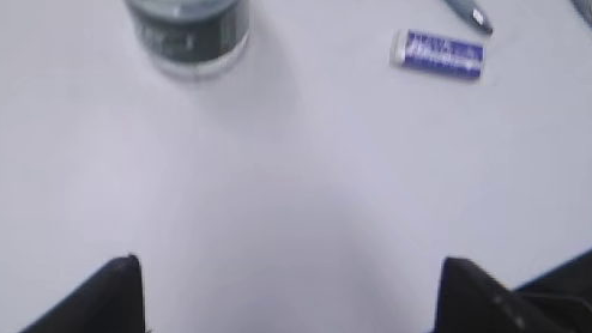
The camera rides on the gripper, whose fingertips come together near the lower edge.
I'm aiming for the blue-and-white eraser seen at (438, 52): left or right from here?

right

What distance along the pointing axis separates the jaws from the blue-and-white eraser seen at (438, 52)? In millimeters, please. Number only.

221

